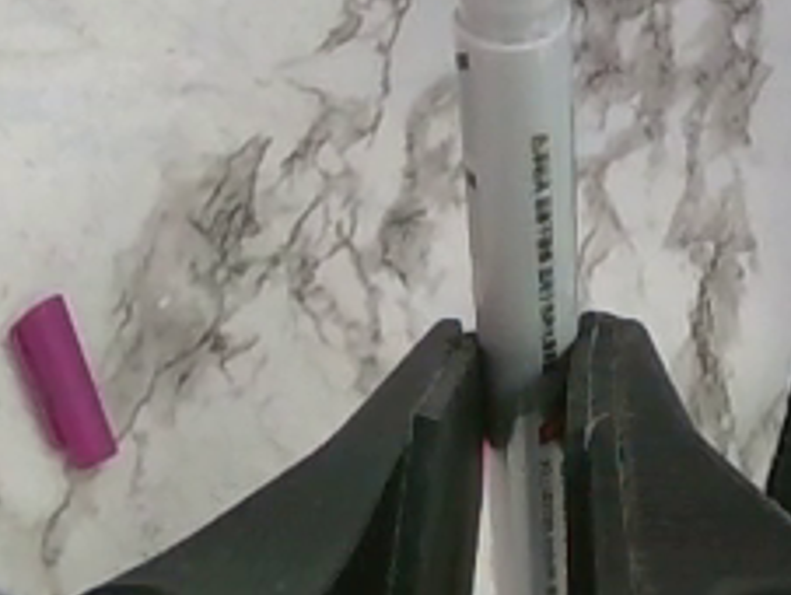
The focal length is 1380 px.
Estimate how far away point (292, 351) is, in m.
0.380
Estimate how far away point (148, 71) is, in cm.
38.7
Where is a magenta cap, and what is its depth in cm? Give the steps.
Position in the image: (47, 344)
Edges: (32, 307), (90, 468)
Size in the image = √((90 − 32)² + (468 − 307)²) = 171 px
Actual size ≈ 4.1 cm
Distance = focal length × actual size ÷ size in the image = 1380 × 4.1 ÷ 171 = 33.1 cm
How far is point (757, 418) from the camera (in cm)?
48.1
